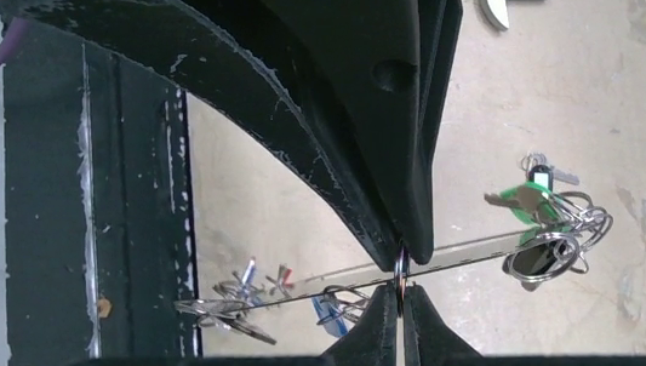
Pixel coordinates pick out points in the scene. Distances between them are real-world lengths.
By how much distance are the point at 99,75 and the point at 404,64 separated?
0.349 m

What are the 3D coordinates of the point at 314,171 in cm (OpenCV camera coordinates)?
(-0.1, -0.3, 12.3)

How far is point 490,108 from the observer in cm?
43.8

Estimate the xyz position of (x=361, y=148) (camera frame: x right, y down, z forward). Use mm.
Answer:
(9, -8, 115)

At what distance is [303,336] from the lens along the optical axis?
397 millimetres

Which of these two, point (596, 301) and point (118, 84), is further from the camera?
point (596, 301)

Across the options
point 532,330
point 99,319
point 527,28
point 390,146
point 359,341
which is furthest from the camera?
point 527,28

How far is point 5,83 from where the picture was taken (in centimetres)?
38.5

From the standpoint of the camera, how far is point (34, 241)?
0.376 m

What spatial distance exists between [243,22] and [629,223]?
464mm

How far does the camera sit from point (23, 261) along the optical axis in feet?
1.225

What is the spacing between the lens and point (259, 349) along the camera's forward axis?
393 mm

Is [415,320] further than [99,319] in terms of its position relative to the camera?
No

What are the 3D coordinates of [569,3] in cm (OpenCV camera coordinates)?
(23.0, -17.0, 46.2)

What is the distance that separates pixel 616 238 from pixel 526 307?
0.362ft

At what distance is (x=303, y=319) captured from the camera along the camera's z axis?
398mm

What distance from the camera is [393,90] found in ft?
0.324

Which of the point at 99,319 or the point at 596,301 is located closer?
the point at 99,319

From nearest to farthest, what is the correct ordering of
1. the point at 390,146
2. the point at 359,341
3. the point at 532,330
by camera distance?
the point at 359,341 < the point at 390,146 < the point at 532,330

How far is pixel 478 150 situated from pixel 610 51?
0.175 m

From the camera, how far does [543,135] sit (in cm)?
44.2

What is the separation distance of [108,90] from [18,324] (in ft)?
0.535

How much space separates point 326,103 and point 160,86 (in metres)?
0.315
